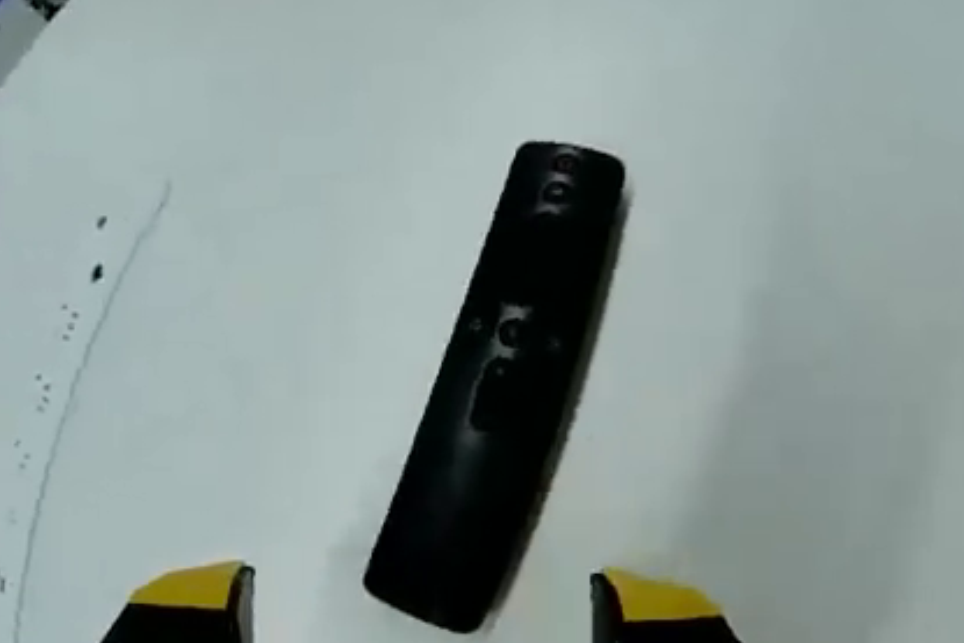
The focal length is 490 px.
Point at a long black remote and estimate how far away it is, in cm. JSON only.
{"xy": [468, 490], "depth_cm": 13.3}
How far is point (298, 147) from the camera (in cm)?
20.2
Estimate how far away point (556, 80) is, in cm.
17.7
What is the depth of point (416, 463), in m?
0.14
